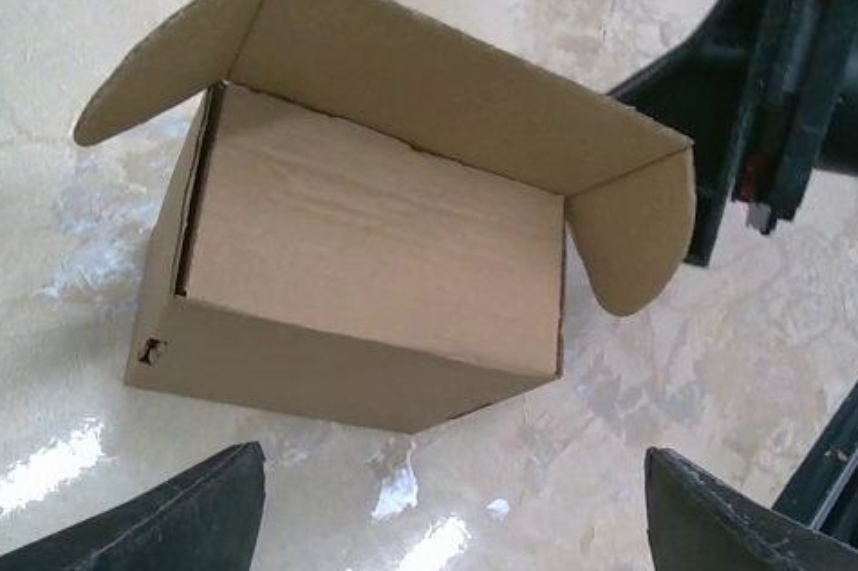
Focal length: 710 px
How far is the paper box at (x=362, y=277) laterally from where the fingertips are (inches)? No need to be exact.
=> 1 to the left
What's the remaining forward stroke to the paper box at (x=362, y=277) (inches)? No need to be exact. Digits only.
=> 2
